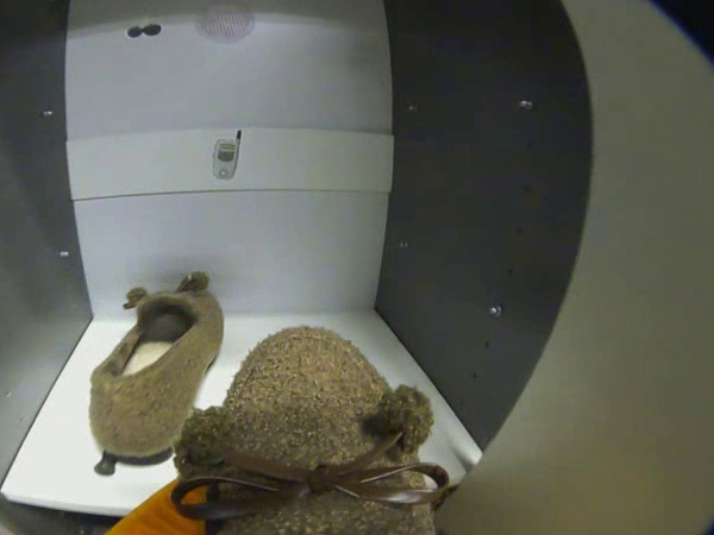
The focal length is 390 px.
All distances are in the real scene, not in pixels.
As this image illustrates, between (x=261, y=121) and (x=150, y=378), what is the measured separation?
289 millimetres

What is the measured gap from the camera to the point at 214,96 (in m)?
0.326

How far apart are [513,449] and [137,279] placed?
391 mm

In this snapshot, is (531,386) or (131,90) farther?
(131,90)

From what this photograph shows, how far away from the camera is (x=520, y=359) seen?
8.81 inches

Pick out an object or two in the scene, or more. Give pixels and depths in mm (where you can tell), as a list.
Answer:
- white crosspiece (226, 162): 355 mm
- door (637, 340)
- open shoe cabinet (226, 209): 375 mm

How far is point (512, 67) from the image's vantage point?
0.201 m

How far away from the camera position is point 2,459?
0.140 metres

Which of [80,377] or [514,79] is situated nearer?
[514,79]

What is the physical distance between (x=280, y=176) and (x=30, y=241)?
244 millimetres

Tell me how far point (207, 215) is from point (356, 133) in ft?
0.597

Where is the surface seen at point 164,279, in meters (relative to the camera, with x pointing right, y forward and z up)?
(-0.203, 0.380, -0.013)

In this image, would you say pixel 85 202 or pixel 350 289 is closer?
pixel 85 202

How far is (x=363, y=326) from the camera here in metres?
0.423

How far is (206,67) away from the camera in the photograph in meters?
0.311

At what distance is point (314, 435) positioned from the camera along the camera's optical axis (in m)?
0.116

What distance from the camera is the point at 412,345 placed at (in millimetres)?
368

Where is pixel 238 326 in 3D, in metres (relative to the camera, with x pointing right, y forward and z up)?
(-0.124, 0.395, -0.072)
